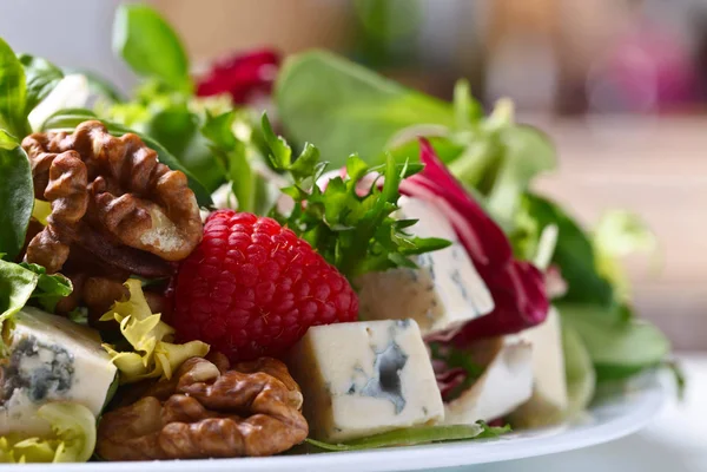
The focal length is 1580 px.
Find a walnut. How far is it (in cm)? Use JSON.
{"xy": [207, 414], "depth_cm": 21.4}
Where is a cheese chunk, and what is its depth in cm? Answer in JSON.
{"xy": [364, 379], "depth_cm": 23.0}
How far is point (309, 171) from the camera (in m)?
0.243
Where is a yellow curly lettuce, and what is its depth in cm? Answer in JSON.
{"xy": [146, 340], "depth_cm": 22.0}
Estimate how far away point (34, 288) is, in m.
0.217
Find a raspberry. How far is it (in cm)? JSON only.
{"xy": [255, 288], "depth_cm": 23.0}
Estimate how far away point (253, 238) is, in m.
0.233
